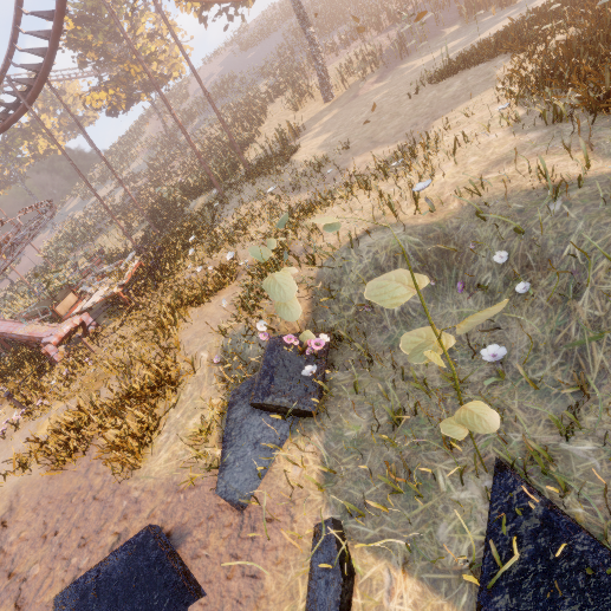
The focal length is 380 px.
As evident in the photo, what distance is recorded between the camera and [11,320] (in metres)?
12.3

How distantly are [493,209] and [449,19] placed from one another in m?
24.4

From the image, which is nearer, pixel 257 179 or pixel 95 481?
pixel 95 481

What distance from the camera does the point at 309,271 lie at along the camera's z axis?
6039mm

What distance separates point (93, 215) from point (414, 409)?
48487 mm

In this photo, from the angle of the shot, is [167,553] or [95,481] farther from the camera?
[95,481]

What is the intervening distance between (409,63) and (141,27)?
2981cm

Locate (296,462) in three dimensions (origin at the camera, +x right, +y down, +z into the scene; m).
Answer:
(-0.12, 1.75, 4.14)

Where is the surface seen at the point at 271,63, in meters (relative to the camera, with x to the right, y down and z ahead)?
(-3.84, -25.91, 41.43)

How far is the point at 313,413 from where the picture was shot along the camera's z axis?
13.8 ft

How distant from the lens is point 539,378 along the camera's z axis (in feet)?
12.0

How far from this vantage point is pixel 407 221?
5422 mm

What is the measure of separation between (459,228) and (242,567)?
4364 mm

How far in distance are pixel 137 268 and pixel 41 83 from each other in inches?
425

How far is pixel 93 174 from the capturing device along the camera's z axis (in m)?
61.2

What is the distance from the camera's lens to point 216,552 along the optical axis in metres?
3.66

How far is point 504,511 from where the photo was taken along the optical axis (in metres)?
2.68

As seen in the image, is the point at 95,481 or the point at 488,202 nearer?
the point at 488,202

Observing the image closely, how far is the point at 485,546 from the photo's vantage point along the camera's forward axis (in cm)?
260

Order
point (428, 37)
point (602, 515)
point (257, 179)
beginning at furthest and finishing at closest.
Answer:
point (428, 37) → point (257, 179) → point (602, 515)

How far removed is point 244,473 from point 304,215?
20.2ft

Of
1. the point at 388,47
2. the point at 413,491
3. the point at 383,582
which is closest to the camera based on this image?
the point at 383,582

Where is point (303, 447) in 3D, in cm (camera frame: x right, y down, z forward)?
(-4, 163, 427)
